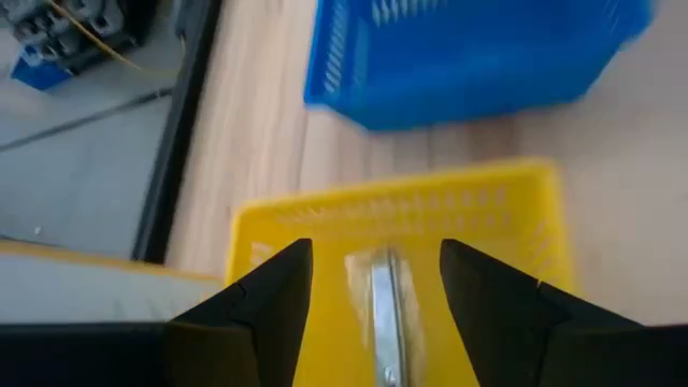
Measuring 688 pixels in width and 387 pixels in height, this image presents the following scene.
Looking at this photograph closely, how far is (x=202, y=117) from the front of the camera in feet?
1.079

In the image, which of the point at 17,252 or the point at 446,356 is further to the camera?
the point at 446,356

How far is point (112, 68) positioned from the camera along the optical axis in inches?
98.95

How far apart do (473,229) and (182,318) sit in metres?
0.146

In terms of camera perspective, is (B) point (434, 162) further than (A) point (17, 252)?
Yes

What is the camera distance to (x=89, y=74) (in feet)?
8.790

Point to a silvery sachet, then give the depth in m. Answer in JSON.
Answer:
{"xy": [382, 312], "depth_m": 0.178}

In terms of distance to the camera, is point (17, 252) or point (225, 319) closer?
point (225, 319)

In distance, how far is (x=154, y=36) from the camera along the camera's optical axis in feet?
7.767

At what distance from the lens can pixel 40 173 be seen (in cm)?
250.1

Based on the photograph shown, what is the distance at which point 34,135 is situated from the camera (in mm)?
2770

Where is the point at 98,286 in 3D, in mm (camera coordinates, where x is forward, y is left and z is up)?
(144, 104, -38)

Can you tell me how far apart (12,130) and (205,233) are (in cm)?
398.6

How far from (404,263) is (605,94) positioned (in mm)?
133

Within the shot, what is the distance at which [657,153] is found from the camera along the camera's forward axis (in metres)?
0.155

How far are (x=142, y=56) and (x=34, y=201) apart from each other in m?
1.256

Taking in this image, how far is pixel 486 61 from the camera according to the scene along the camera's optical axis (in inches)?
5.99

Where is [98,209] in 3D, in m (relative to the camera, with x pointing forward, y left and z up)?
(1.984, 1.431, -0.072)
